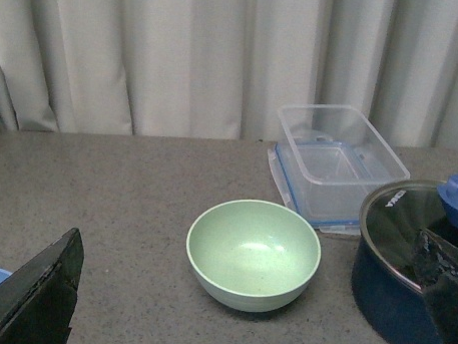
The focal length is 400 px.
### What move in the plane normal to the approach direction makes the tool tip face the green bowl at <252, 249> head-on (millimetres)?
43mm to the right, 260mm down

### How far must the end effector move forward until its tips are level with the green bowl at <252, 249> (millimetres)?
264mm

